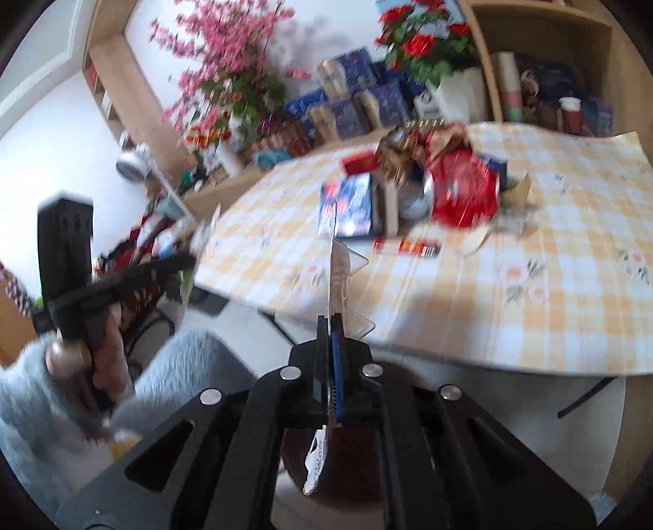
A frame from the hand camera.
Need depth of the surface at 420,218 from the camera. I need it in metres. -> 0.348
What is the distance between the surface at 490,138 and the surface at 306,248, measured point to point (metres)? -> 0.498
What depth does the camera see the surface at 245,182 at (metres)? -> 1.130
